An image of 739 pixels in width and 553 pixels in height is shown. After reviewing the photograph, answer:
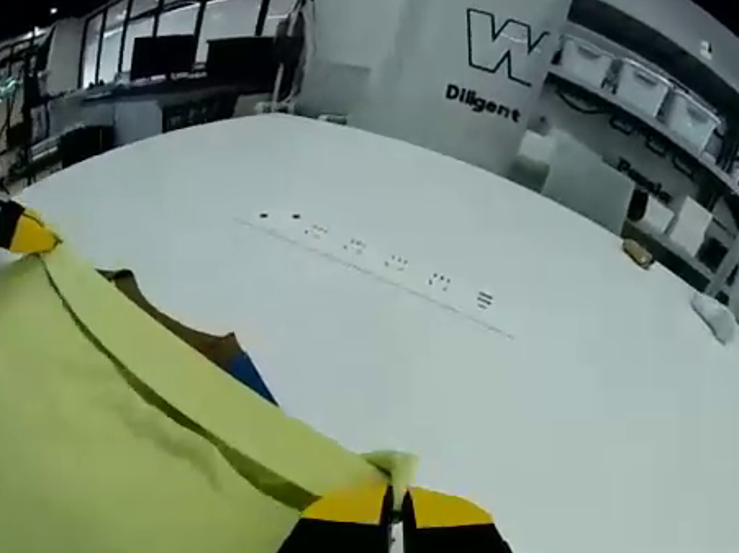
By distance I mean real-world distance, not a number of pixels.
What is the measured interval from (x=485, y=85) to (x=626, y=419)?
2391 millimetres

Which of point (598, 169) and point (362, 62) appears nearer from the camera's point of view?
point (598, 169)

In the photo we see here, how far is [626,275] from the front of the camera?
471mm

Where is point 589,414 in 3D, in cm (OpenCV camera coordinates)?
(16.0, 9.5, 19.9)

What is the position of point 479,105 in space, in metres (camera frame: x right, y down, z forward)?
(0.729, -1.211, 2.105)

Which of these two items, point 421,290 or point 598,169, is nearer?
point 421,290

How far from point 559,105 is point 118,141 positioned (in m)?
2.865

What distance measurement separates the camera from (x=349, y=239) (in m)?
0.331

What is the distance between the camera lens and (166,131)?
166.2 cm

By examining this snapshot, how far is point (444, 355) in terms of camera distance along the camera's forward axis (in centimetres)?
22.3

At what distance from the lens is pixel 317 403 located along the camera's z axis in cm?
17.3

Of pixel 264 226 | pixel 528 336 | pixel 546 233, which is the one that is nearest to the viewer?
pixel 528 336

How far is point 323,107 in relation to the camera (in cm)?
204.7

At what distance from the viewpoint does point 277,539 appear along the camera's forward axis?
0.105 m

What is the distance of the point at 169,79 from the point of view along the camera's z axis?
2122 mm

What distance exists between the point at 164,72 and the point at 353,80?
159.6 centimetres

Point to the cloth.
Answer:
(69, 444)

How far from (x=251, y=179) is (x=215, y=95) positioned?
1956 millimetres
